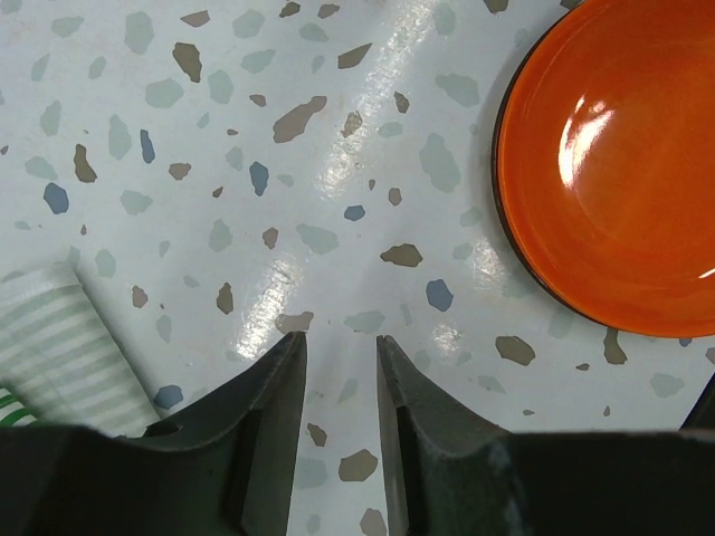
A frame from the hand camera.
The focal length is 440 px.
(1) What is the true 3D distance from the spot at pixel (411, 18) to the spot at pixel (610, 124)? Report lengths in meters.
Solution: 0.103 metres
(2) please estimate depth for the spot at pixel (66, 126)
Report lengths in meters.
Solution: 0.213 metres
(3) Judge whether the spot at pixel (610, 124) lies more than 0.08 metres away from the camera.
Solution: Yes
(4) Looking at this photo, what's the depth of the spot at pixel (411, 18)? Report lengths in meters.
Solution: 0.201 metres
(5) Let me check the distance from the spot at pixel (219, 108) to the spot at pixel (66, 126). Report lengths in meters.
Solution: 0.078 metres
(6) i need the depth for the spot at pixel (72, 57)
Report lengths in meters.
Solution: 0.210 metres
